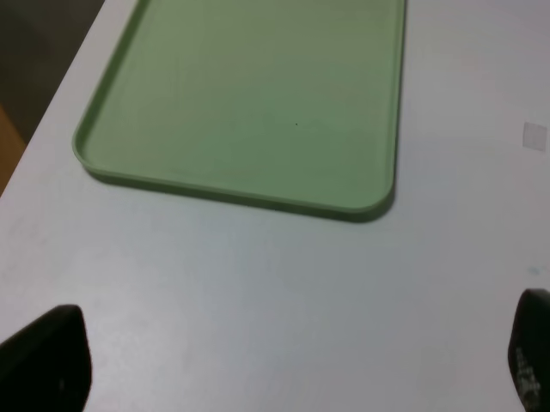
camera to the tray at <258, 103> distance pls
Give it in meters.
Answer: The tray at <258, 103> sits about 0.453m away.
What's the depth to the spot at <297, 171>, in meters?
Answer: The camera is 0.417m from the spot at <297, 171>.
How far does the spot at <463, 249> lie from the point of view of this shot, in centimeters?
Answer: Close to 38.2cm.
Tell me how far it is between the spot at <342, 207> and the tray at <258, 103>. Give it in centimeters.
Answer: I'd say 12.5cm.
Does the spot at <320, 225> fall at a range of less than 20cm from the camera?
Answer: No
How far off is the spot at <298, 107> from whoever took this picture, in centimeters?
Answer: Depth: 45.0cm.
